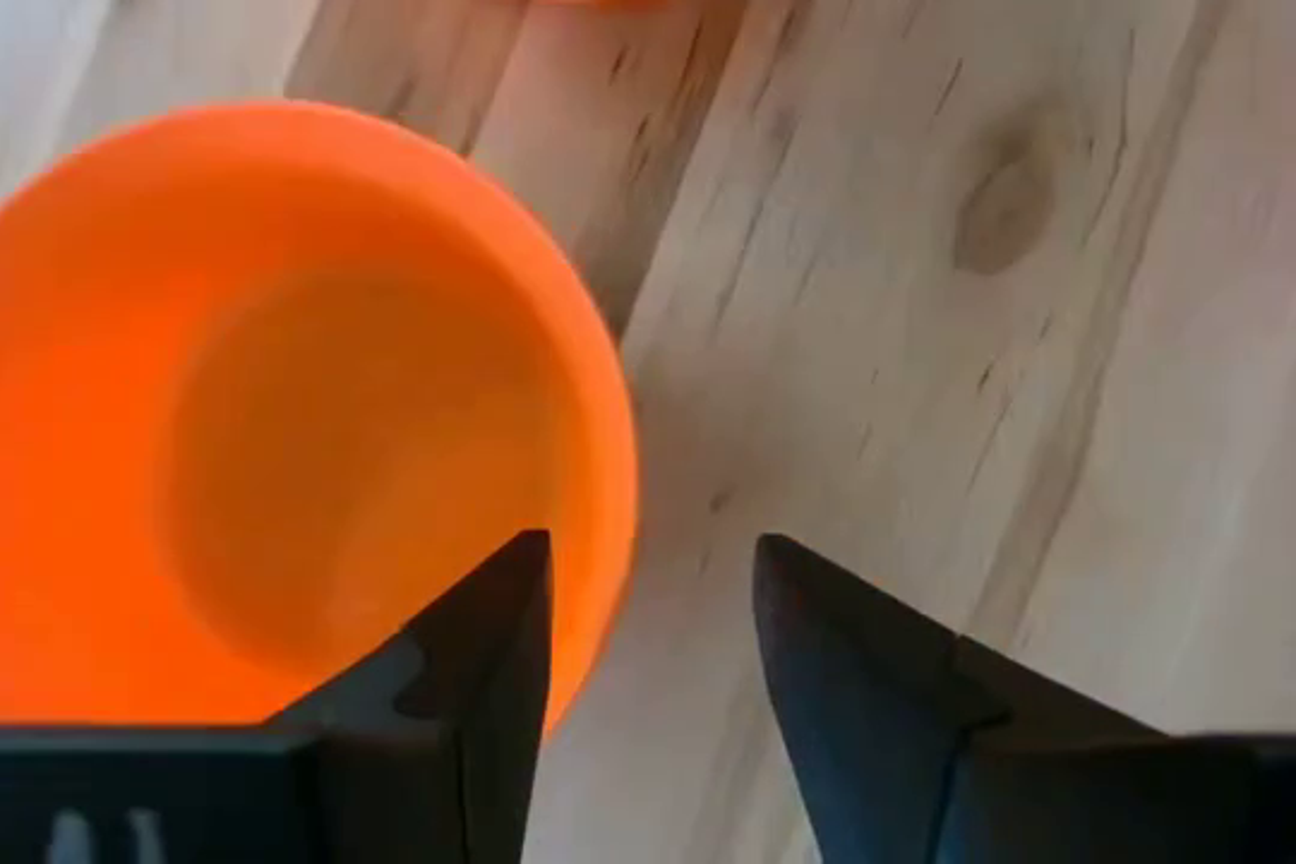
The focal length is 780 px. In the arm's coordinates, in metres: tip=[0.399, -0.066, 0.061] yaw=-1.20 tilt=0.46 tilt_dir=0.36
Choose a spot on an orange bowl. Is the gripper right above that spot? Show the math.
Orange bowl: pixel (255, 433)
Going straight down, the gripper lands at: (646, 562)
Gap right in the image ≈ -0.081 m
Gap up in the image ≈ 0.027 m
Image right, in the arm's axes = (cos(yaw), sin(yaw)) = (cos(-1.20), sin(-1.20)) = (0.362, -0.932)
Image up, in the arm's axes = (-sin(yaw), cos(yaw)) = (0.932, 0.362)
Move = gap right × image right + gap up × image up = -0.081 × (0.362, -0.932) + 0.027 × (0.932, 0.362) = (-0.004, 0.085) m
Goal = tip + move = (0.399, -0.066) + (-0.004, 0.085) = (0.395, 0.019) m
Length of the move = √((-0.004)² + 0.085²) = 0.085 m
Lined up (within 0.02 m)? 0.085 ≥ 0.02, so no
